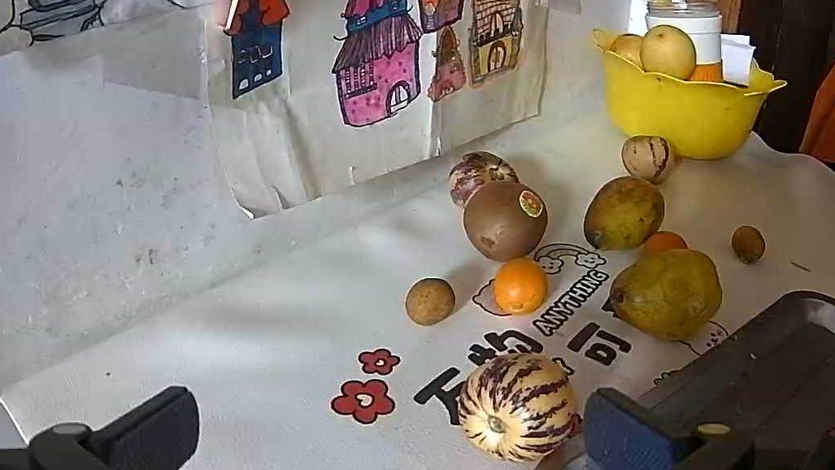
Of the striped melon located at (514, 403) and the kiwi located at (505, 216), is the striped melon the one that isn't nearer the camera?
No.
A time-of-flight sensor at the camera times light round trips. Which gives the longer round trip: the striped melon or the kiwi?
The kiwi.
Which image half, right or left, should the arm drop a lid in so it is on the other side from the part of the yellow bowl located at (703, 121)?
Left.
